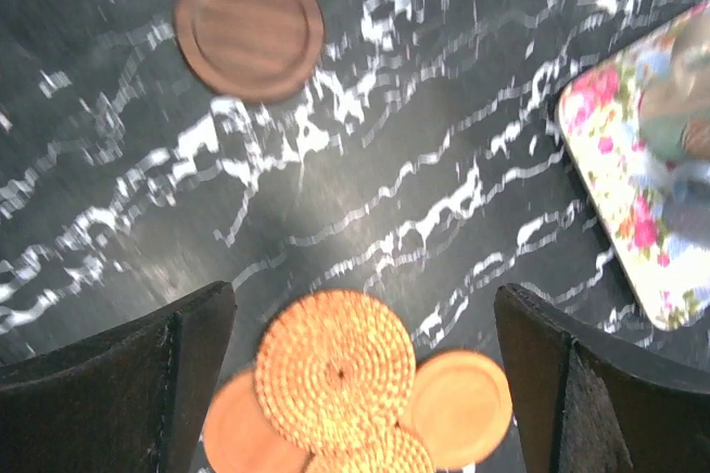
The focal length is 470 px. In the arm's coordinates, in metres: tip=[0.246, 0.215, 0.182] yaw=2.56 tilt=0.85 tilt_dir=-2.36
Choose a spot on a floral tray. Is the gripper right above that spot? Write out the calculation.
Floral tray: at (681, 275)
Spot straight below the gripper: (313, 250)
Gap right in the picture ≈ 0.303 m
Gap up in the picture ≈ -0.029 m
Picture right, in the arm's axes = (cos(yaw), sin(yaw)) = (cos(2.56), sin(2.56)) = (-0.836, 0.549)
Picture up, in the arm's axes = (-sin(yaw), cos(yaw)) = (-0.549, -0.836)
Move = gap right × picture right + gap up × picture up = 0.303 × (-0.836, 0.549) + (-0.029) × (-0.549, -0.836) = (-0.237, 0.191) m
New position = tip + move = (0.246, 0.215) + (-0.237, 0.191) = (0.009, 0.406) m
Length of the move = √((-0.237)² + 0.191²) = 0.304 m
Lined up (within 0.02 m)? 0.304 ≥ 0.02, so no
